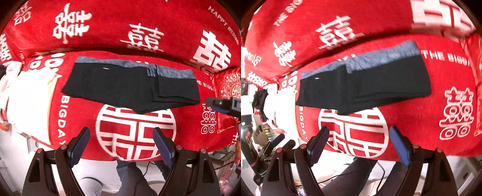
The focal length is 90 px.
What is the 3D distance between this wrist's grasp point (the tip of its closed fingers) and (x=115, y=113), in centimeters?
21.5

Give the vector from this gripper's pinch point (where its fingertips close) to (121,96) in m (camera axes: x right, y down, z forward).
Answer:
(0.003, -0.056, 0.206)

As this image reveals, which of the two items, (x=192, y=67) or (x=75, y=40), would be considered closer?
(x=75, y=40)

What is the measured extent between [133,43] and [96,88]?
253mm

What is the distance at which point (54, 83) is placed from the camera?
0.329 metres

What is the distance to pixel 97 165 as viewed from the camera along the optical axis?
71.4 cm

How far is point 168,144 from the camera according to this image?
0.257 ft

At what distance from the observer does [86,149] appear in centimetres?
31.2

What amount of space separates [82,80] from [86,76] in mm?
21

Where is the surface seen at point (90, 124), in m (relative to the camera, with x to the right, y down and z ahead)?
(-0.111, 0.080, 0.319)

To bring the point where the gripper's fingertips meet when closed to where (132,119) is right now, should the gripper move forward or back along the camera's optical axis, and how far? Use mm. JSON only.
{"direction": "forward", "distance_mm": 203}

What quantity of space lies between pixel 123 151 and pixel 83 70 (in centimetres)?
35.5

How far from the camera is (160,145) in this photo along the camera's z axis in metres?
0.089

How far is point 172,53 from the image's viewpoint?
35.6 centimetres

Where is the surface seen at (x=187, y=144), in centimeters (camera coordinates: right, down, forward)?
(30.0, 19.0, 30.8)

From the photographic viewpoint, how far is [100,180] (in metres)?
0.676

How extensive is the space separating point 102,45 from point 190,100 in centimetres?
45.3

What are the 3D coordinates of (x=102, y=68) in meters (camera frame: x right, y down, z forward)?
(-0.075, -0.133, 0.346)

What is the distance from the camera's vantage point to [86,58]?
34.6 centimetres

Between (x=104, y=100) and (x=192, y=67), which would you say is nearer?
(x=104, y=100)

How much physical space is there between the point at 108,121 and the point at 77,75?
0.216m

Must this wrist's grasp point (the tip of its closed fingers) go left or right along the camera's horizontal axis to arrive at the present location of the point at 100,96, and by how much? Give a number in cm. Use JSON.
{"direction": "left", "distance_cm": 7.2}

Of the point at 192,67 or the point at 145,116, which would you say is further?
the point at 192,67

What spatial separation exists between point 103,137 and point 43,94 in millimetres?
314

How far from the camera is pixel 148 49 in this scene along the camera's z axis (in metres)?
0.358
